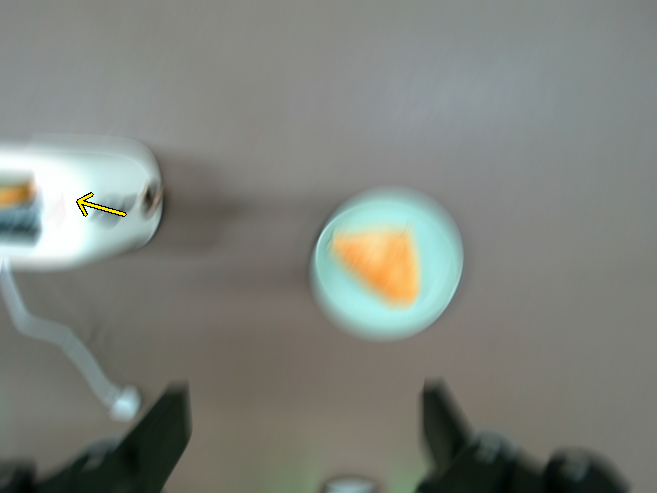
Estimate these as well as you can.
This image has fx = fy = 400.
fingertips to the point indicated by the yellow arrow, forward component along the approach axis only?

~26.9 centimetres

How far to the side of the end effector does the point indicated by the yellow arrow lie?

left by 26.1 centimetres

